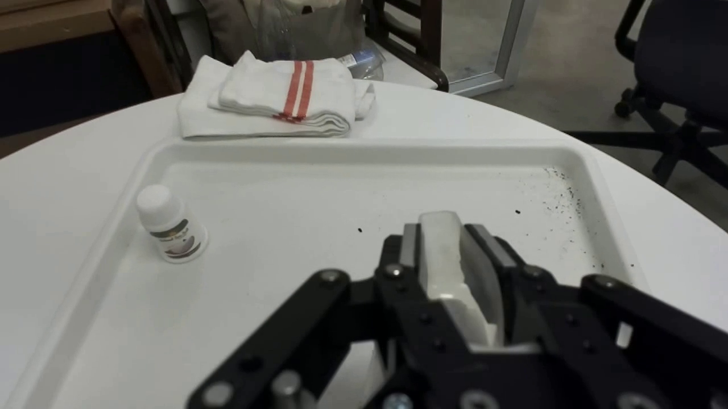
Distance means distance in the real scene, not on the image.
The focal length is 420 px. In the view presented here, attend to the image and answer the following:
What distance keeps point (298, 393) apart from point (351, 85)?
0.44 meters

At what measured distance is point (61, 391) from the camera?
30.2cm

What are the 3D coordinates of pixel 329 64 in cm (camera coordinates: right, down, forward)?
(-4.2, -17.7, 52.5)

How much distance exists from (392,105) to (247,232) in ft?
0.80

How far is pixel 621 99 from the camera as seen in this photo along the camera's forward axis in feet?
5.88

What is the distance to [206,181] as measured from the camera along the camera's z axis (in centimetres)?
44.8

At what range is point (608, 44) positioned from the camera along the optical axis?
2096 millimetres

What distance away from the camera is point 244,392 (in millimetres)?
81

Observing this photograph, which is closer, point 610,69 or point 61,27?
point 61,27

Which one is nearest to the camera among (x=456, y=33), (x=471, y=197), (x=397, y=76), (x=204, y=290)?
(x=204, y=290)

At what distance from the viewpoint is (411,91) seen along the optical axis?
54.0 cm

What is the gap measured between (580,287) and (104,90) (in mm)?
893

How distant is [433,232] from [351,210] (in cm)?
24.6

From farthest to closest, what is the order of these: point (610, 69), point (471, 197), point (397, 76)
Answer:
1. point (610, 69)
2. point (397, 76)
3. point (471, 197)

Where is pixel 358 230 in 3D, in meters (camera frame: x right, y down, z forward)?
(-0.005, 0.024, 0.393)

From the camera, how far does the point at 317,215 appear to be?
0.41m

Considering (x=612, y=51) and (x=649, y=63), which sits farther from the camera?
(x=612, y=51)

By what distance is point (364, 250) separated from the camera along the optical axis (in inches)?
14.86

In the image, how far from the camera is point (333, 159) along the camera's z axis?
1.455ft

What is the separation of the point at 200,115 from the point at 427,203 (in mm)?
257

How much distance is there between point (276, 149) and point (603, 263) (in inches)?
12.82

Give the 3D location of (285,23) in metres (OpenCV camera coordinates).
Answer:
(-0.141, -0.330, 0.754)

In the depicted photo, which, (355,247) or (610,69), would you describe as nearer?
(355,247)
